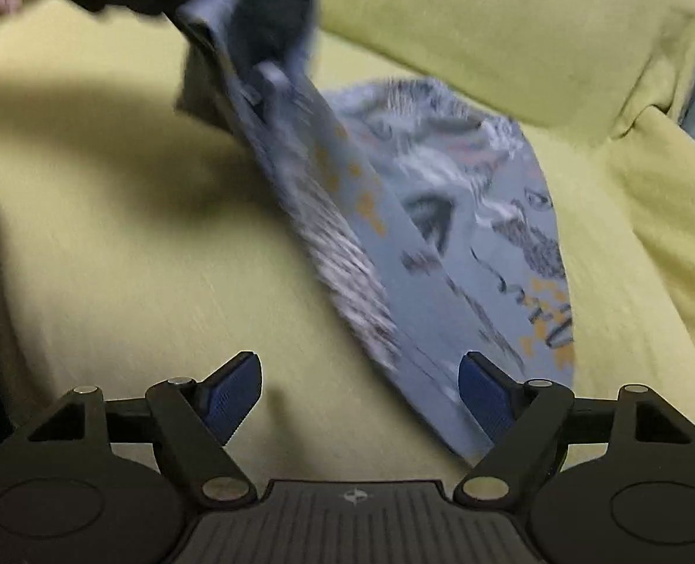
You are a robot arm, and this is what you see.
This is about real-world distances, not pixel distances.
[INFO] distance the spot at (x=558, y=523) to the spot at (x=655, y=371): 33 centimetres
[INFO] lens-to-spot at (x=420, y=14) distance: 53 centimetres
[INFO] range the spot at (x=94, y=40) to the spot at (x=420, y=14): 43 centimetres
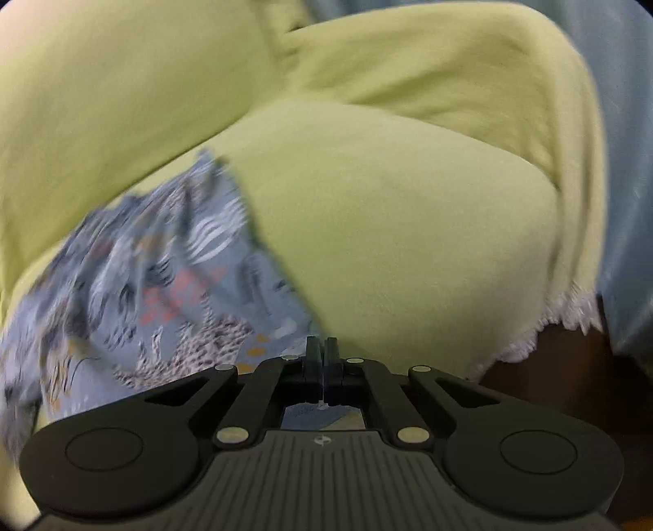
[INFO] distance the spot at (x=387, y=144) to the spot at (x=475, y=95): 12 centimetres
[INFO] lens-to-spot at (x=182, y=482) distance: 4 centimetres
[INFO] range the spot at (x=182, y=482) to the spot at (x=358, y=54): 51 centimetres
